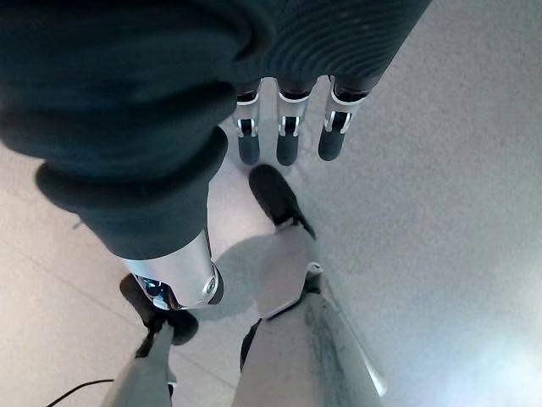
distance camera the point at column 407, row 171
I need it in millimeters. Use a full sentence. Relative to the camera, the point at column 407, row 171 sits at a depth of 531 mm.
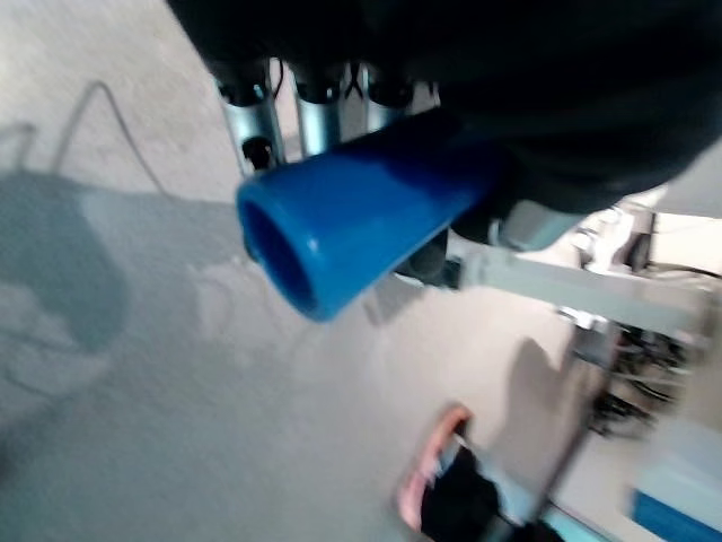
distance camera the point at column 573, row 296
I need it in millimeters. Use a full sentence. Relative to the camera, the point at column 573, row 296 sits at a depth of 460 mm.
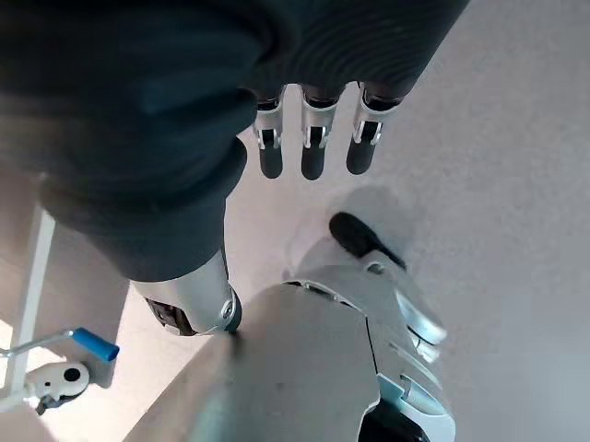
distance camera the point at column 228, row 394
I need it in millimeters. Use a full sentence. Relative to the camera, the point at column 228, row 394 sits at a depth of 168 mm.
